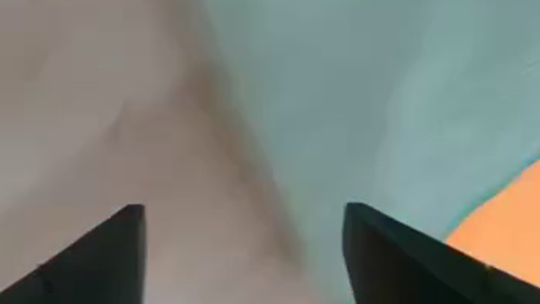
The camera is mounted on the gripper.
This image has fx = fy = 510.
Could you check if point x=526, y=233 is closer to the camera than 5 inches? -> no
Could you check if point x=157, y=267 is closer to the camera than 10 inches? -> yes
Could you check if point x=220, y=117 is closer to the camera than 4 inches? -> no
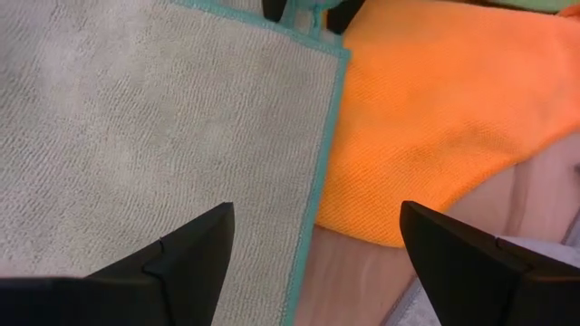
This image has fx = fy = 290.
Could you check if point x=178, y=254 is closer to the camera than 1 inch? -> no
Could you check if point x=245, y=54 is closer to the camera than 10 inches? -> yes
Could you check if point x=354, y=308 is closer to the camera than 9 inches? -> yes
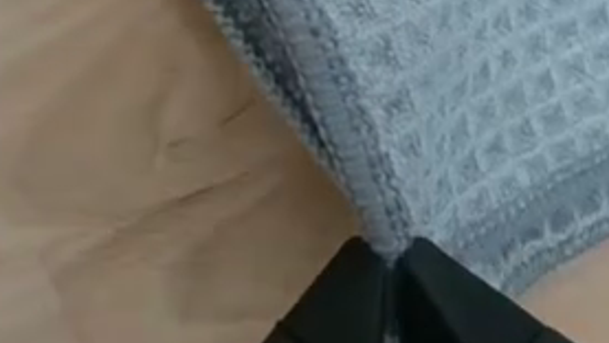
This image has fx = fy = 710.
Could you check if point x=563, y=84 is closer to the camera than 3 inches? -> no
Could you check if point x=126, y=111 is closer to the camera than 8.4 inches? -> yes
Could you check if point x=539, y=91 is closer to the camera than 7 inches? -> yes
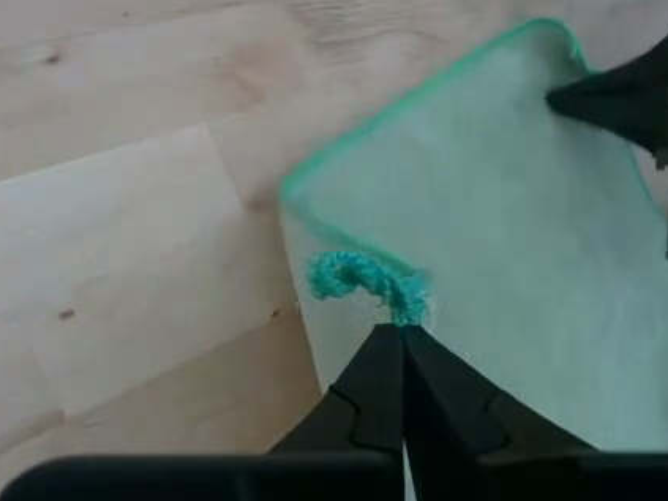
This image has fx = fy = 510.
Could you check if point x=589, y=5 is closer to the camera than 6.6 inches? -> no
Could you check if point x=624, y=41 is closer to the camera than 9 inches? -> no
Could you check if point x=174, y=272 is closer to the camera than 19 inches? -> yes
